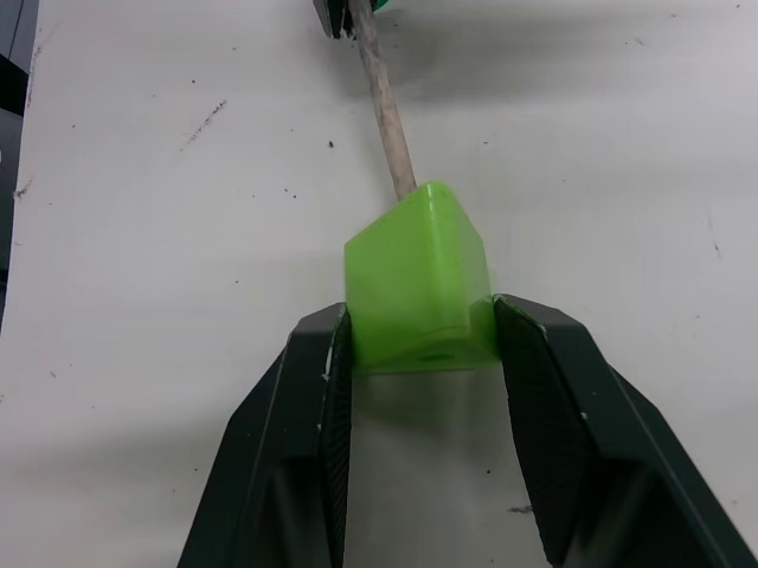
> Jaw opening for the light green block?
About 2.9 cm
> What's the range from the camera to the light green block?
About 8.0 cm
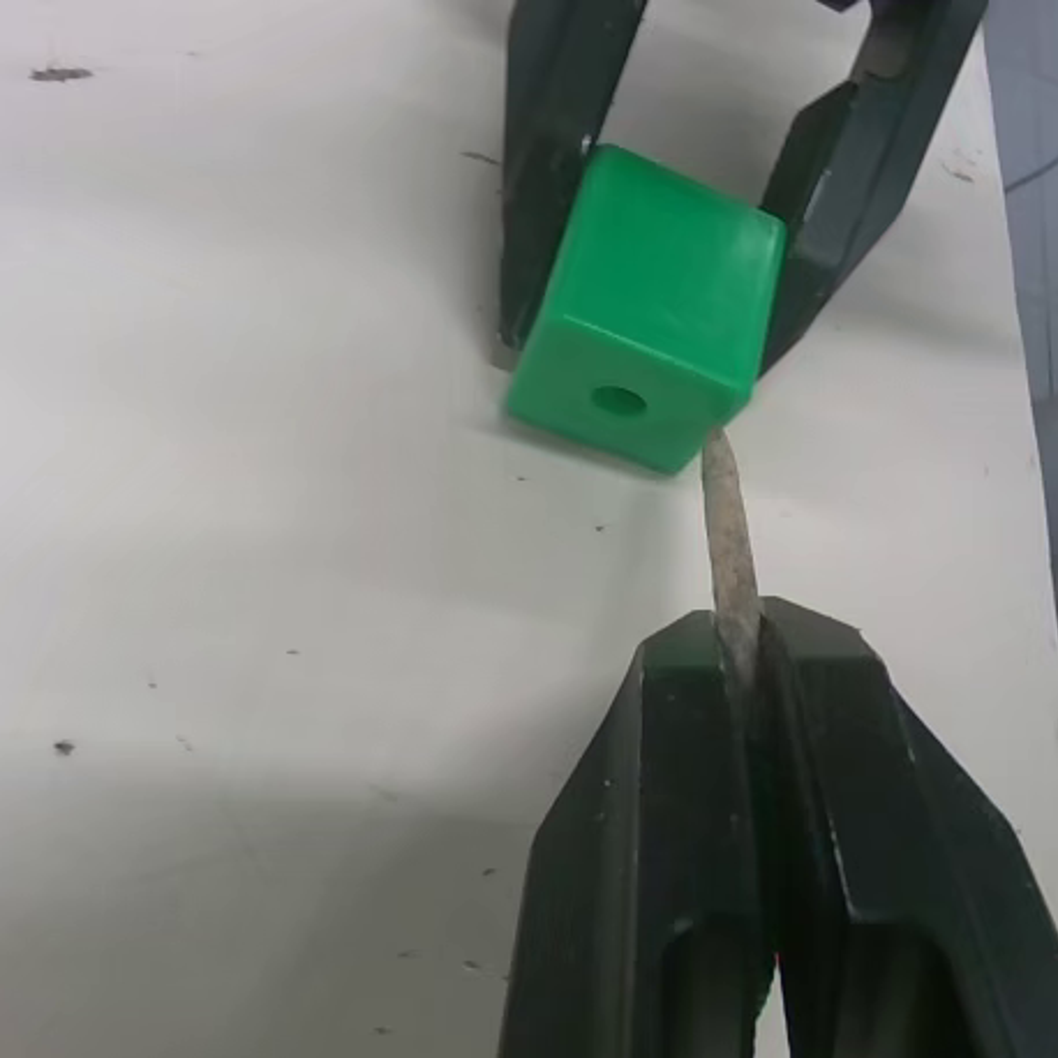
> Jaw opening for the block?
About 2.8 cm
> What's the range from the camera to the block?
About 11.2 cm
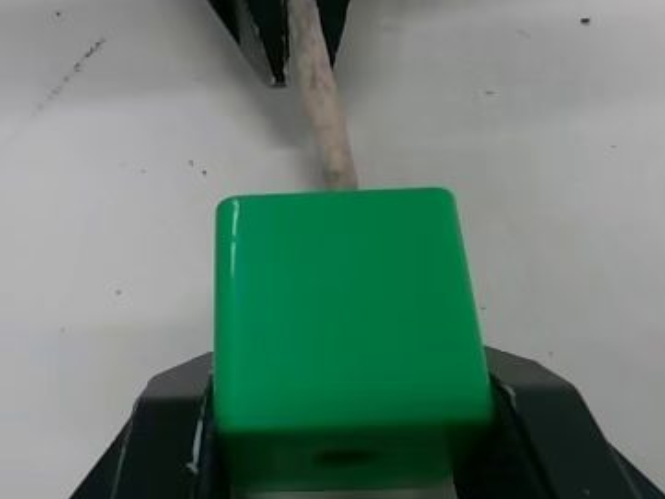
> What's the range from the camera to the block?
About 7.1 cm
